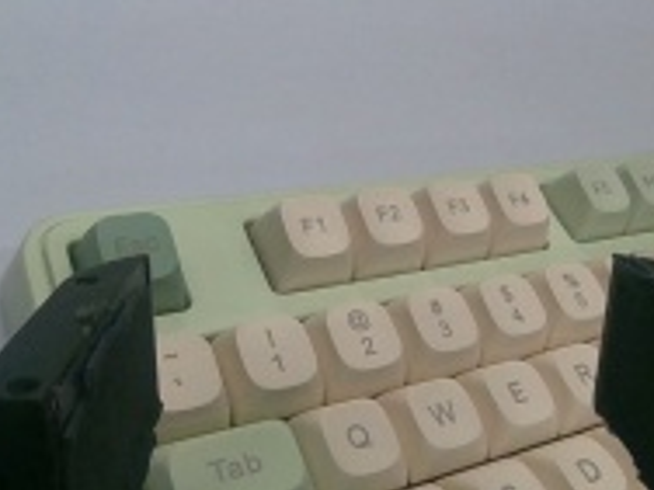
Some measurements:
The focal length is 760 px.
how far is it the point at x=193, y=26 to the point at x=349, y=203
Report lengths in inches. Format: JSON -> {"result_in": 5.4}
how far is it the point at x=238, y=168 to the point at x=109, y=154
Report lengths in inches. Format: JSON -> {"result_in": 1.5}
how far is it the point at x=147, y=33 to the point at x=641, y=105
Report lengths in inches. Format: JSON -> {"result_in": 8.0}
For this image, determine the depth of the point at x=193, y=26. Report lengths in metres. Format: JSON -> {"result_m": 0.272}
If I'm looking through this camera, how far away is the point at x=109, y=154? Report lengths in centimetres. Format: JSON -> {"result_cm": 21.4}
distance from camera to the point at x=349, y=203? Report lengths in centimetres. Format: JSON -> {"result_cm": 16.7}
